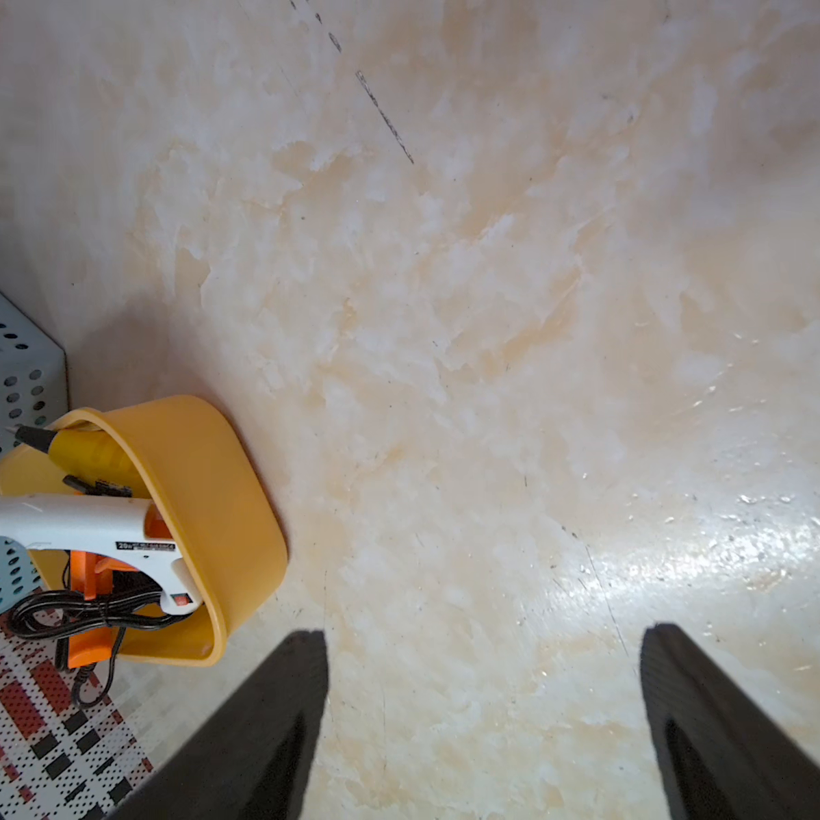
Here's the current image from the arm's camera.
In the pointing direction, the distance still to close between the jaws and the white glue gun is 15.1 cm.
The lateral move that lines the hand up with the white glue gun is 22.5 cm left.
